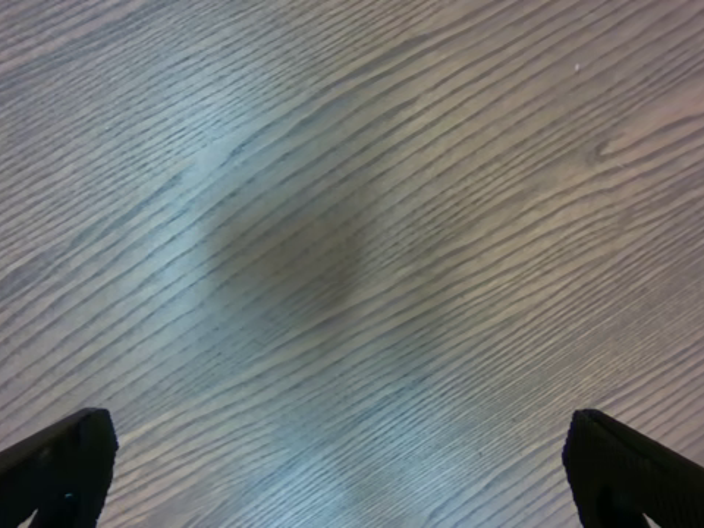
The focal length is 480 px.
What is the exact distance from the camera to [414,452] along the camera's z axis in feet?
1.078

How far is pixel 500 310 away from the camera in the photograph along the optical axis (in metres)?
0.324

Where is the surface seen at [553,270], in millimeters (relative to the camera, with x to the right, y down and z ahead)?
(136, 4, 327)

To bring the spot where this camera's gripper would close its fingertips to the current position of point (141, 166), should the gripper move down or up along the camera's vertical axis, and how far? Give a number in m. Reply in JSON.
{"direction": "up", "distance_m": 0.091}

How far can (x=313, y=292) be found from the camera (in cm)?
29.9

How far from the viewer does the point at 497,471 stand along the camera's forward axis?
0.343 meters

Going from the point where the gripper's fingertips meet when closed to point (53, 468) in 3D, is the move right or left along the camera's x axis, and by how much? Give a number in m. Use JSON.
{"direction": "left", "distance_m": 0.044}

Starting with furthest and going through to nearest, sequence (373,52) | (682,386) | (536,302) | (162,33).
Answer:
1. (682,386)
2. (536,302)
3. (373,52)
4. (162,33)

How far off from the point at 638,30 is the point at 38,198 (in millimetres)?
385

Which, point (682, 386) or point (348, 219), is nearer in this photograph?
point (348, 219)

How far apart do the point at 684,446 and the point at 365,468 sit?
24.7 centimetres

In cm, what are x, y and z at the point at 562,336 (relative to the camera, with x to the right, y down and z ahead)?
(14.6, 5.0, 33.6)

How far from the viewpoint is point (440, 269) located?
312 millimetres

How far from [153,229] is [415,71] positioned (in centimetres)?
18.4

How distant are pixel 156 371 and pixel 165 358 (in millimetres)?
10

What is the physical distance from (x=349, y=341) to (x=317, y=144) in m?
0.125

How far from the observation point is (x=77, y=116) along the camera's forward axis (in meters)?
0.259

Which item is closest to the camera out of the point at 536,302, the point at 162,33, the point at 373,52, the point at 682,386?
the point at 162,33

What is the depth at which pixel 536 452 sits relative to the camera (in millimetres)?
346

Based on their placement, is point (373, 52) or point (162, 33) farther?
point (373, 52)

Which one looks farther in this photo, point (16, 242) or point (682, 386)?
point (682, 386)

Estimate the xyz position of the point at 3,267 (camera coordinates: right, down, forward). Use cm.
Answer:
(-20.1, 0.2, 26.4)

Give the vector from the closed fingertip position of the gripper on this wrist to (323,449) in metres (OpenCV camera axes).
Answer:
(-0.015, 0.089, 0.221)

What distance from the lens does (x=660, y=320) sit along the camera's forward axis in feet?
1.144

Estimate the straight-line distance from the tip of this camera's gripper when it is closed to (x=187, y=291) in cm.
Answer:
21.3

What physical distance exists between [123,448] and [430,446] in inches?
7.92

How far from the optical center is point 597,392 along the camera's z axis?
13.71 inches
